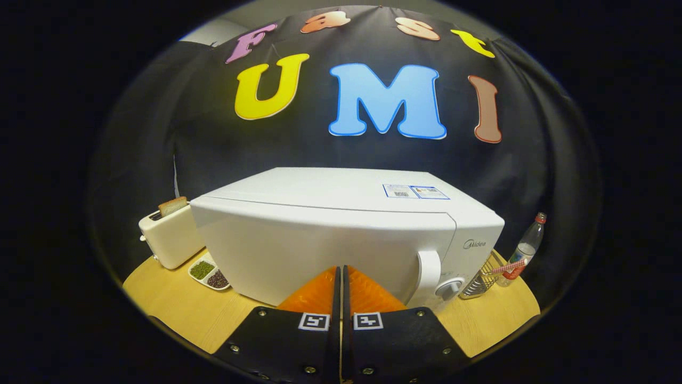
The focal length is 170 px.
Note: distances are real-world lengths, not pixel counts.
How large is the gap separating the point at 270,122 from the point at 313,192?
469 mm

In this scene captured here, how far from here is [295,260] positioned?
0.16m

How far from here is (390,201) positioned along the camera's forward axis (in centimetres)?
18.2

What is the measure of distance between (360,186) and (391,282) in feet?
0.47

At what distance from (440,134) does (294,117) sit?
1.518ft

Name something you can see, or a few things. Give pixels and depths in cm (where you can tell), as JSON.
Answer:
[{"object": "toaster", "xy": [170, 234]}, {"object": "white microwave", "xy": [330, 234], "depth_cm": 14.3}, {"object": "round dial", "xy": [449, 288], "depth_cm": 15.7}, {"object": "wooden table", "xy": [176, 310]}, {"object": "stickers", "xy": [419, 190], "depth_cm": 22.0}, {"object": "white handle", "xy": [430, 272], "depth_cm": 12.7}]

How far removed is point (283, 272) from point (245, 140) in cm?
57.0

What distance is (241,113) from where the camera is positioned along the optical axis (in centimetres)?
49.3

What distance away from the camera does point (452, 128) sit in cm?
41.9

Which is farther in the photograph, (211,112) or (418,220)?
(211,112)

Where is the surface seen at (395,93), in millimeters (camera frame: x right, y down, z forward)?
(149, -361, 417)

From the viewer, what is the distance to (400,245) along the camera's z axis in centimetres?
14.0

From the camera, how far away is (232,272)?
8.18 inches

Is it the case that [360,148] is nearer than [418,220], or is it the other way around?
[418,220]

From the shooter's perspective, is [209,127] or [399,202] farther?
[209,127]

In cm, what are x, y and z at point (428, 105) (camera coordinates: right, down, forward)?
(24.9, -32.2, 40.9)

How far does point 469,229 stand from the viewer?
12.9 centimetres

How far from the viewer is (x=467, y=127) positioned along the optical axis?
40.6cm
